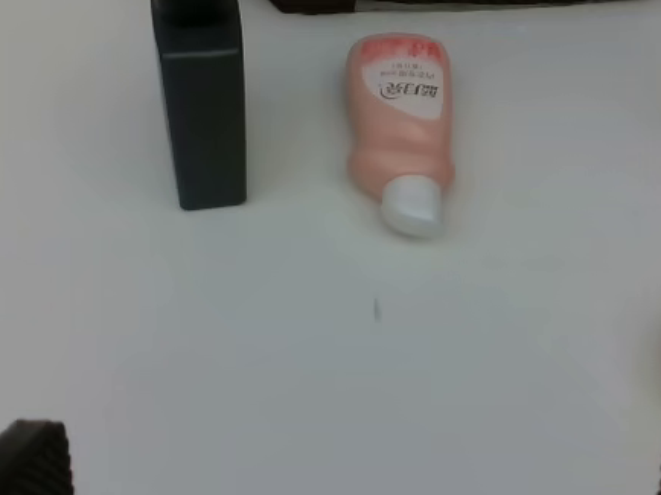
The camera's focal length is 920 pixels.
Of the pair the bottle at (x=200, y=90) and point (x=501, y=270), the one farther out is point (x=501, y=270).
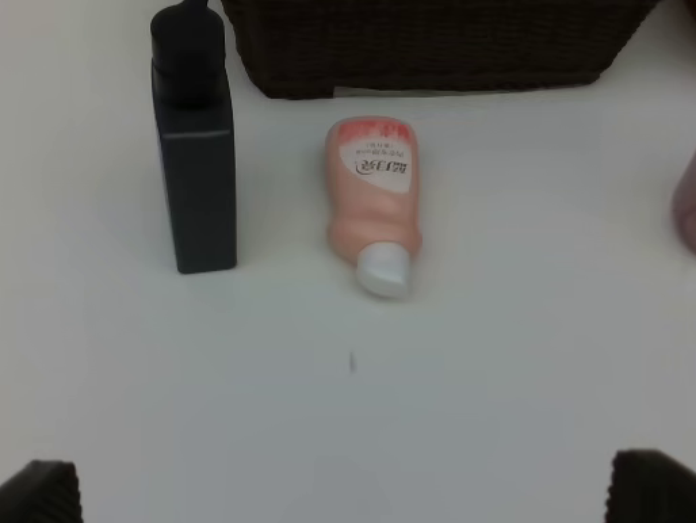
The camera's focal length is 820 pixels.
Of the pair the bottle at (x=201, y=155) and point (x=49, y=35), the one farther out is point (x=49, y=35).
